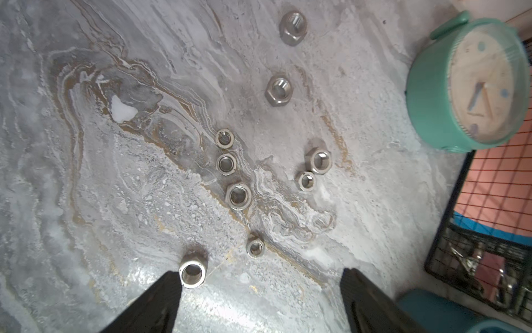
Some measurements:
where's the small silver nut at (292,25) from the tool tip, lateral vertical and depth
In mm, please. Digits only. Count right and down and forward as positive.
=> 30, -122, 150
How much does the wrist need to advance for the fingertips to be even with the shiny nut at (192,267), in mm? Digits only.
=> 51
State the lateral offset of the shiny nut at (192,267) with respect to the gripper tips. In mm, please. Digits only. Use signs: + is right.
=> -62
